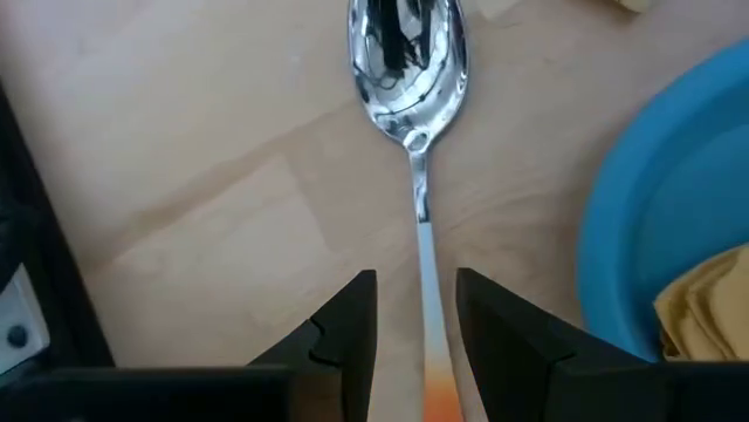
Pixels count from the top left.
(1) State the lateral offset of the handle near (426, 264) with respect to the gripper tips. Report lengths in inches.
Solution: Right by 0.3 inches
(2) Distance between end-effector fingertips and the spoon near (407, 65)? Report lengths in inches.
Solution: ~3.1 inches
(3) From the fingertips, how far forward (along the gripper axis) is the handle near (426, 264)? Report lengths in inches.
Solution: ~1.1 inches
